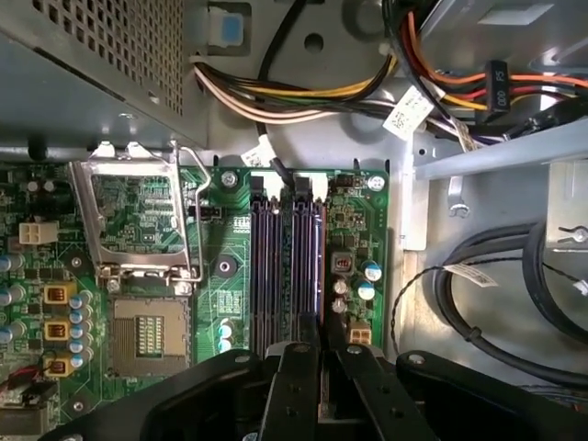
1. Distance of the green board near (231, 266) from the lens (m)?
around 0.180 m
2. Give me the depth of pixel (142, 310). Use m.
around 0.182 m
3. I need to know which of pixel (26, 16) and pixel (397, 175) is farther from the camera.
pixel (397, 175)
